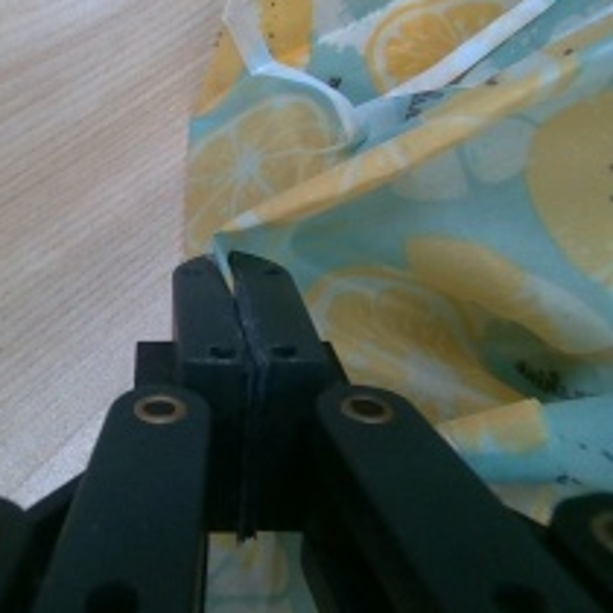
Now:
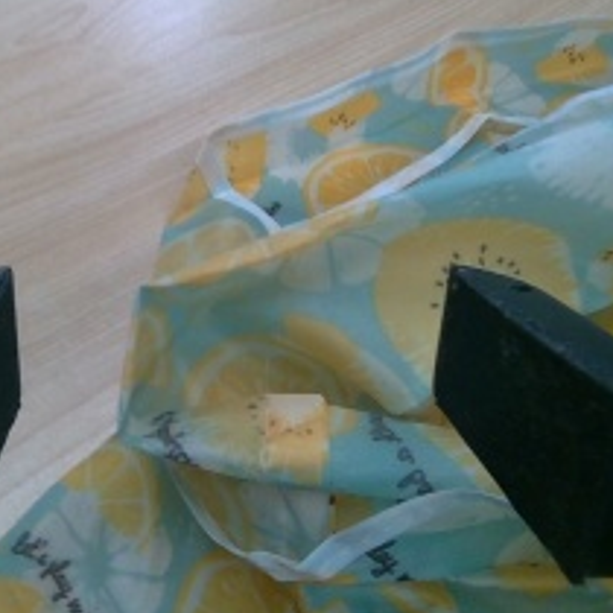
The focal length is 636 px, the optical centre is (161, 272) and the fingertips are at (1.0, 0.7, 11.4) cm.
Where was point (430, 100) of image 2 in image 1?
out of view
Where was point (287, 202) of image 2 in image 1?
[348, 76]
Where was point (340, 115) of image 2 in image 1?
out of view
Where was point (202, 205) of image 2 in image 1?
[238, 84]
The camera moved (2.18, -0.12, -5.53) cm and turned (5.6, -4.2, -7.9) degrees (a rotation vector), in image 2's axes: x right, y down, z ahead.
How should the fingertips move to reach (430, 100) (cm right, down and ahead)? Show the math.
Same point in image 1: out of view, so can't triangulate
Depth: about 22.7 cm
Right of the camera = (x - centre x) * depth / focal length = (430 - 161) * 22.7 / 636 = 9.6 cm
Down from the camera = (y - centre y) * depth / focal length = (100 - 272) * 22.7 / 636 = -6.1 cm
From the fingertips = (right, down, depth) - fingertips = (9.6, -6.1, 22.7) - (1.0, 0.7, 11.4) = (8.6, -6.8, 11.3) cm
Between the fingers? no
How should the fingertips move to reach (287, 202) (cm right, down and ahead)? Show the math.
Same point in image 1: (348, 76)
Lens distortion: small
Corrected for the turn = (348, 76) rotated by (-5.6, 4.2, 7.9) degrees = (416, 169)
Disparity in x = 416 - 287 = 129 px
Pixels from centre = 416 - 161 = 255 px
Depth = (focal length * move right - pixels from centre * move ahead) / disparity = (636 * 2.18 - 255 * (-5.53)) / 129 = (1386.48 - (-1410.15)) / 129 = 2796.63 / 129 = 21.7 cm
Right of the camera = (x - centre x) * depth / focal length = (287 - 161) * 21.7 / 636 = 4.3 cm
Down from the camera = (y - centre y) * depth / focal length = (202 - 272) * 21.7 / 636 = -2.4 cm
From the fingertips = (right, down, depth) - fingertips = (4.3, -2.4, 21.7) - (1.0, 0.7, 11.4) = (3.3, -3.1, 10.3) cm
Between the fingers? no
